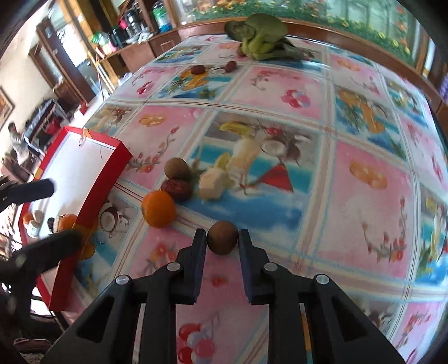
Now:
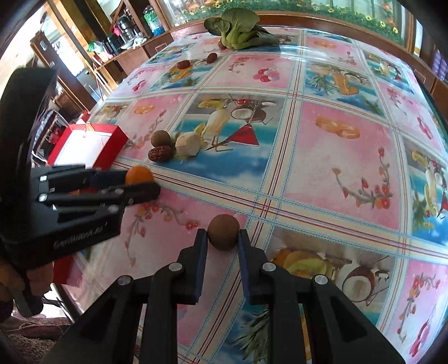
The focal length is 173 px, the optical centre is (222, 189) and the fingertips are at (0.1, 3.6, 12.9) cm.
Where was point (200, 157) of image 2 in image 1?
[226, 200]
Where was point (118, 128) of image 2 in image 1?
[122, 143]
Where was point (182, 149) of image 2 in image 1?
[208, 192]
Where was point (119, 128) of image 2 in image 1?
[122, 143]
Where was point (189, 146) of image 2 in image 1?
[216, 190]
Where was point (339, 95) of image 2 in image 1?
[368, 133]
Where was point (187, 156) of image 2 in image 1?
[211, 198]
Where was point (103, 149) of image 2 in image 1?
[105, 167]
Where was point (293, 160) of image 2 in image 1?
[327, 214]
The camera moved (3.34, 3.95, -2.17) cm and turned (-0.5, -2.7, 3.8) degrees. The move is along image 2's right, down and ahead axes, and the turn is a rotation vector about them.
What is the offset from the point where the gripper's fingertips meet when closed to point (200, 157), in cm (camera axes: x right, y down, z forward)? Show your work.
Same point in image 1: (226, 200)
Lens distortion: small
Corrected for the turn = (226, 200) rotated by (0.5, 2.7, -3.8) degrees = (235, 198)
Disparity in y = 198 - 157 = 41 px
Pixels from centre = 198 - 189 = 9 px
Depth = (focal length * move down - pixels from centre * move ahead) / disparity = (173 * 3.95 - 9 * (-2.17)) / 41 = (683.35 - (-19.53)) / 41 = 702.88 / 41 = 17.1 cm
Right of the camera = (x - centre x) * depth / focal length = (200 - 222) * 17.1 / 173 = -2.2 cm
Down from the camera = (y - centre y) * depth / focal length = (157 - 189) * 17.1 / 173 = -3.2 cm
Offset = (right, down, depth) - fingertips = (-2.2, -3.2, 17.1) - (0.1, 3.6, 12.9) = (-2.3, -6.8, 4.2) cm
Is that point where the fingertips would close? no
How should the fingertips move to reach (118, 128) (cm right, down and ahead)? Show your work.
Same point in image 1: (122, 143)
Lens distortion: too large to triangulate
Depth by eye: about 20.3 cm
Right of the camera: about -14.7 cm
Down from the camera: about -8.7 cm
Offset = (right, down, depth) - fingertips = (-14.7, -8.7, 20.3) - (0.1, 3.6, 12.9) = (-14.8, -12.3, 7.4) cm
Is that point where the fingertips would close? no
